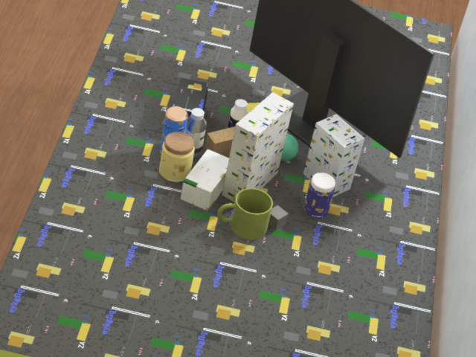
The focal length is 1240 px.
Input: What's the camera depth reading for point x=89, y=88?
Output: Close to 314 cm.
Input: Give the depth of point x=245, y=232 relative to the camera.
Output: I'd say 281 cm.
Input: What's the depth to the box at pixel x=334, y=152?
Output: Looks like 289 cm.
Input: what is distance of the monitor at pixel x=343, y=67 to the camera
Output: It's 301 cm away.
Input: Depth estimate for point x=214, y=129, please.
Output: Somewhere near 309 cm.
